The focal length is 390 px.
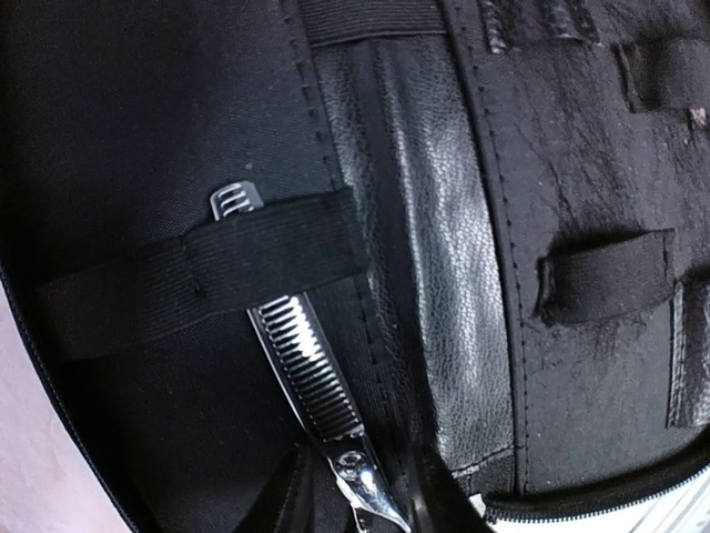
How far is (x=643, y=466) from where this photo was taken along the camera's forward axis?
10.2 centimetres

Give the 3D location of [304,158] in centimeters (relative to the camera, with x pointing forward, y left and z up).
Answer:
(8.0, 1.1, 2.3)

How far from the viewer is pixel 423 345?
3.57 inches

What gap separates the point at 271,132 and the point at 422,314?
0.05 meters

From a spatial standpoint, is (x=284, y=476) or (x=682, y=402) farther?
(x=682, y=402)

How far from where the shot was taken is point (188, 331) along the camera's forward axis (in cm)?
8.3

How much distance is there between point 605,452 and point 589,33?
125 millimetres

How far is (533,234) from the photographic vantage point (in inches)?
3.40

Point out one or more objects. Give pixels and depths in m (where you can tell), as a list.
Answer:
- case (577,222): 0.085 m
- elastic band (223,272)

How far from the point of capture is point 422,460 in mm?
77

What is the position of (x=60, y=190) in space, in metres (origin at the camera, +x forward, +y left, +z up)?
(0.076, 0.072, 0.019)

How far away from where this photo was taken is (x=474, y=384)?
95 mm

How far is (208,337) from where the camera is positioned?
8.4cm

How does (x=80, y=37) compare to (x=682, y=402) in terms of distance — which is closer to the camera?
(x=80, y=37)

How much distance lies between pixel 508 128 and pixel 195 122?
0.230ft

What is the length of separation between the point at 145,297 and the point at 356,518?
0.08 m

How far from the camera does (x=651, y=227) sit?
0.08 m
